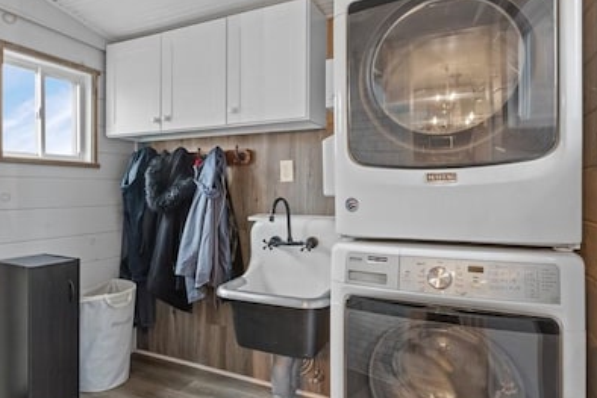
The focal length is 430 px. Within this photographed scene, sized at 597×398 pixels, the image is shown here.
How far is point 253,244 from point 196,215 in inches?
14.7

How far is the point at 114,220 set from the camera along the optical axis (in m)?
2.78

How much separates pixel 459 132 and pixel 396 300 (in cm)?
51

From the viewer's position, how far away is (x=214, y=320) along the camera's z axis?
8.80 ft

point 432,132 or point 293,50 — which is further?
point 293,50

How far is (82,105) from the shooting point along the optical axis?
8.51 feet

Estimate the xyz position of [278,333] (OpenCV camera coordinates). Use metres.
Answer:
(-0.10, 0.58, 1.84)

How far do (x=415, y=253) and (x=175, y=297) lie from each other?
67.4 inches

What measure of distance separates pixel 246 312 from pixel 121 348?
3.35 feet

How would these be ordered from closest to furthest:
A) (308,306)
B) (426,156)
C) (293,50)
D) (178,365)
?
(426,156)
(308,306)
(293,50)
(178,365)

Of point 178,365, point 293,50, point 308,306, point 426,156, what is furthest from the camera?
point 178,365

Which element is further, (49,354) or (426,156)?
(49,354)

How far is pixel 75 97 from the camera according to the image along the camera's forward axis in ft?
8.42

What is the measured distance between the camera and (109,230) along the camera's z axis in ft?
8.97

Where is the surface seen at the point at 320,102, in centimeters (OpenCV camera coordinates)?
(10, -50, 229)

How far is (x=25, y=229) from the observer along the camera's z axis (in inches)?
84.2

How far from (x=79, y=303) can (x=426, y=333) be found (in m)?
1.78

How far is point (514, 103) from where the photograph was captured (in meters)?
1.28

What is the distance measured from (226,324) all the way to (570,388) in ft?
6.20

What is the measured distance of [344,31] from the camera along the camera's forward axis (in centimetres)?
142

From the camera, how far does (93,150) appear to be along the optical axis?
8.53ft

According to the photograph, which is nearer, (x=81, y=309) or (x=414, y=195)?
(x=414, y=195)

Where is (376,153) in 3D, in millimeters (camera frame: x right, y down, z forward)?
(227, -138, 1380)
